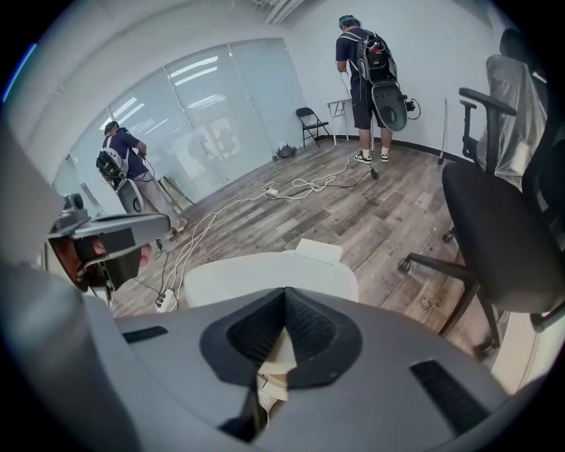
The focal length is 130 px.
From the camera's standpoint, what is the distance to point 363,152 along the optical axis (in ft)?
4.253

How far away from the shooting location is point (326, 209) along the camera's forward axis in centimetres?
100.6

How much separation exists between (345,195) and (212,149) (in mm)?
2254

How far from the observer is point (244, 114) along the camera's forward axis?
193.2 cm

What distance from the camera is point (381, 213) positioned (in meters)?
0.801

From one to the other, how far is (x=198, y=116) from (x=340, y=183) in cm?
240.5

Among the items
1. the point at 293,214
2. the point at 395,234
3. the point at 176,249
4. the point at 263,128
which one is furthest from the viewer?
the point at 263,128

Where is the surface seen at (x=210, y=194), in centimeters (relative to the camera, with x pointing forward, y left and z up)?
(230.3, 137.8, 51.1)

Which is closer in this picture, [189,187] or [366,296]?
[366,296]

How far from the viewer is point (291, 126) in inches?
95.10

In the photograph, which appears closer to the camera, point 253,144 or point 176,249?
point 176,249

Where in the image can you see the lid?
(266, 276)

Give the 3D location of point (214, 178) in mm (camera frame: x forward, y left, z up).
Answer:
(2246, 1271, 798)

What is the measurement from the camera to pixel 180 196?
79.63 inches

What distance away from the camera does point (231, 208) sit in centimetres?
154.2

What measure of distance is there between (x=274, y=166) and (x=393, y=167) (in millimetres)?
1759

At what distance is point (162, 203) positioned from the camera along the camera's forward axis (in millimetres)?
1342

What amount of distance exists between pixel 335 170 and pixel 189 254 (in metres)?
1.829
